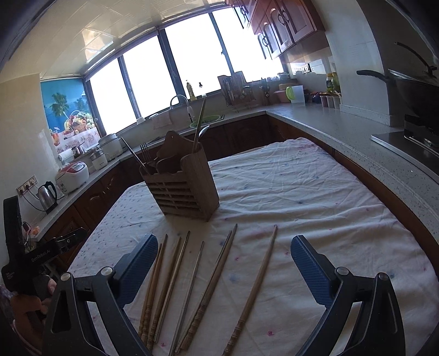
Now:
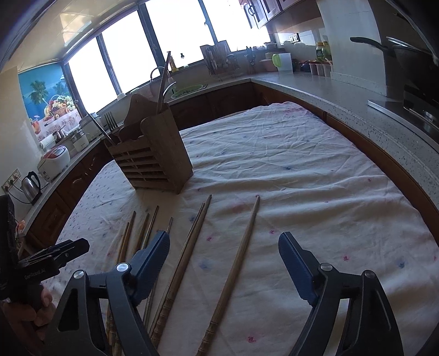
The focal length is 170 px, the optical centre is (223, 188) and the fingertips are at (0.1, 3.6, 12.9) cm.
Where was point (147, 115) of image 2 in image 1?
[184, 152]
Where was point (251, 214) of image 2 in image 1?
[270, 239]
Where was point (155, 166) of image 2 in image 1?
[189, 197]
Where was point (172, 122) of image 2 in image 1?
[205, 160]
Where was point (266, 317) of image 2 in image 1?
[282, 316]
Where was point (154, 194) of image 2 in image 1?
[184, 220]
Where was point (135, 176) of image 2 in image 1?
[167, 203]
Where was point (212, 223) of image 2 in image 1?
[238, 246]
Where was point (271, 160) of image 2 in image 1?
[286, 195]
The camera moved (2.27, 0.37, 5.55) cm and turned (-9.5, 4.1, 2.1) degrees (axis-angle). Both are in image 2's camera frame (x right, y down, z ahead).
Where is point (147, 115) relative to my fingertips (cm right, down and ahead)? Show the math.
Same point in image 1: (184, 152)
Lens distortion: too large to triangulate
Depth ~ 26.7 cm
Right of the camera ~ -13.8 cm
Down from the camera ~ -13.3 cm
Offset = (right, down, depth) - fingertips = (-13.8, -13.3, 26.7) - (0.1, 3.6, 12.9) = (-13.9, -16.9, 13.8) cm
If I closed now, would that point be between the fingertips? no
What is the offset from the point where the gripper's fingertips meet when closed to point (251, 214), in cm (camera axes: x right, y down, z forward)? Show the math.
Same point in image 1: (270, 239)
Lens distortion: small
Corrected for the turn = (270, 239) rotated by (9.5, -4.1, -2.1) degrees = (257, 207)
Disparity in y = 207 - 214 = -7 px, too small to triangulate
Depth ~ 20.7 cm
Right of the camera ~ 3.5 cm
Down from the camera ~ 3.3 cm
Offset = (right, down, depth) - fingertips = (3.5, 3.3, 20.7) - (0.1, 3.6, 12.9) = (3.4, -0.3, 7.8) cm
If I closed now, would that point be between the fingertips? no
